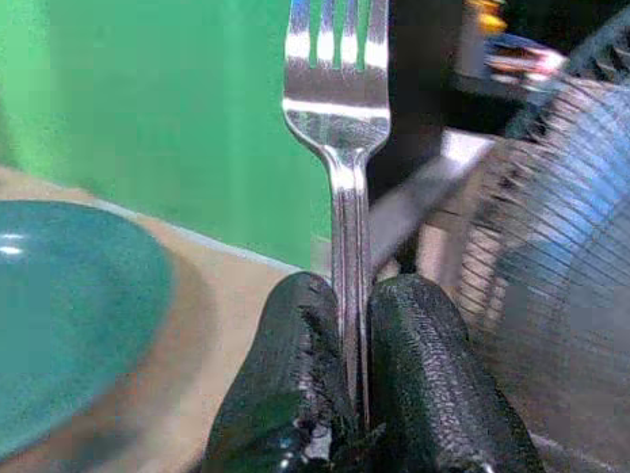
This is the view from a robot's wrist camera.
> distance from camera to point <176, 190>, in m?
0.357 m
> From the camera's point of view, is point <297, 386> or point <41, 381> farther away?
point <41, 381>
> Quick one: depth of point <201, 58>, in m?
0.311 m
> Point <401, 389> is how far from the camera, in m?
0.067 m
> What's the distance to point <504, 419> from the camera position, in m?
0.061 m
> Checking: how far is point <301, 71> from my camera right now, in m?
0.129 m
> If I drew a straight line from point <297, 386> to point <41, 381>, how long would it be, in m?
0.222 m
